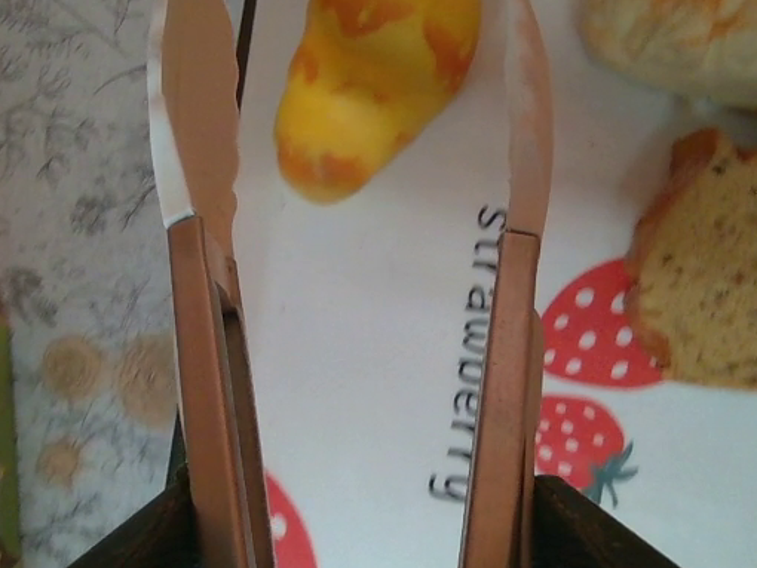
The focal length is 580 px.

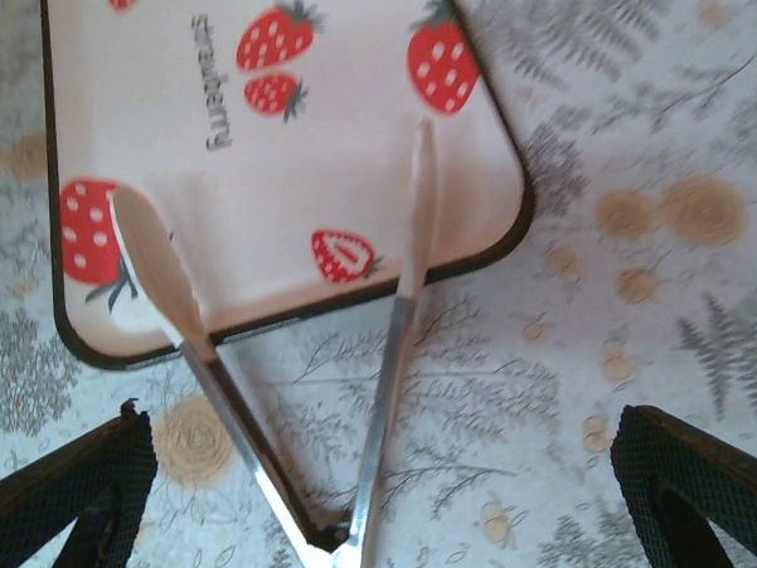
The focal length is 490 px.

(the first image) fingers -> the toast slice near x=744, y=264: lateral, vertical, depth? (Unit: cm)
Estimate: 11.7 cm to the right, 0.7 cm up and 9.2 cm forward.

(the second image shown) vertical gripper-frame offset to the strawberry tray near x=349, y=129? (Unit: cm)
1.5 cm up relative to the gripper axis.

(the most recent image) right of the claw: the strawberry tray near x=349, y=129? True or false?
False.

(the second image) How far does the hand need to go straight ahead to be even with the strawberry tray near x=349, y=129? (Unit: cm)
Looks like 22.9 cm.

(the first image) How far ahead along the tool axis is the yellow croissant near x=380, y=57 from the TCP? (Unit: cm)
That'd be 13.0 cm.

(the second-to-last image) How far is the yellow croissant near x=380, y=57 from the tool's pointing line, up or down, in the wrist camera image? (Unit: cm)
I'd say 6.2 cm up.

